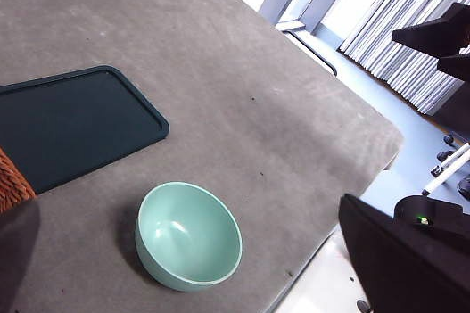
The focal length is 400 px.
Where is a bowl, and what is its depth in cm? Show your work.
Position in the image: (187, 234)
Edges: (188, 184), (188, 291)
Apparent size = 291 − 184 = 107 px
Actual size ≈ 11.7 cm
Distance = focal length × actual size ÷ apparent size = 400 × 11.7 ÷ 107 = 43.7 cm
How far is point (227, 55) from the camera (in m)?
0.885
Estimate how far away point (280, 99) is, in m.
0.840
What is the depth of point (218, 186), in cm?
57.5
